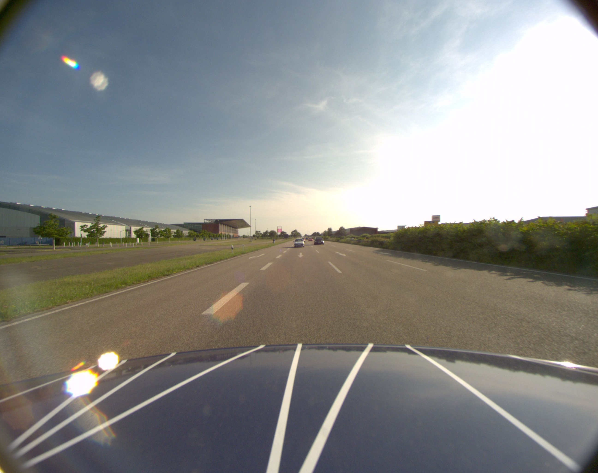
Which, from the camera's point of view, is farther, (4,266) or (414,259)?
(4,266)

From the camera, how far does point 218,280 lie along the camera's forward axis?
8.64 metres

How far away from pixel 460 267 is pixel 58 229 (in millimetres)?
57121

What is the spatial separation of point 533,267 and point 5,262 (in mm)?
41521

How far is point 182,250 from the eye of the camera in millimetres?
40622

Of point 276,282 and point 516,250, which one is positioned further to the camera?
point 516,250

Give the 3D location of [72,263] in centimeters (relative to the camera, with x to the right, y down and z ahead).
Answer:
(-2429, 260, 2239)

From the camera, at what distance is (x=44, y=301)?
250 inches

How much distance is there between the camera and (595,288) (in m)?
5.88

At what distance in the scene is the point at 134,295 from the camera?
6674mm

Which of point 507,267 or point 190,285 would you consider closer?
point 190,285

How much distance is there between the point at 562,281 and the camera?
6.69 m

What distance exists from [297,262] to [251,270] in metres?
3.51

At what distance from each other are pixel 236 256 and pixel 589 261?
1998 centimetres

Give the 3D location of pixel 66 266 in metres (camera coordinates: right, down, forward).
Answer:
(-22.66, 2.69, 20.34)

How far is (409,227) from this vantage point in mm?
20819

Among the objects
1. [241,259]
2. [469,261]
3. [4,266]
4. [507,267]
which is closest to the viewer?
[507,267]

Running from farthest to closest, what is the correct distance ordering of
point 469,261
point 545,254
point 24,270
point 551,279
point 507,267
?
point 24,270 → point 469,261 → point 507,267 → point 545,254 → point 551,279

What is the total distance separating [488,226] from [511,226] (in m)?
1.04

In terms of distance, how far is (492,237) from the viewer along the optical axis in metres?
11.0

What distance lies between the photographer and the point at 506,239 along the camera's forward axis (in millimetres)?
10222

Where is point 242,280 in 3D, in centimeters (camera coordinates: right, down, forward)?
(-232, 168, 850)

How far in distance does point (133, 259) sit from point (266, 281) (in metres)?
27.5
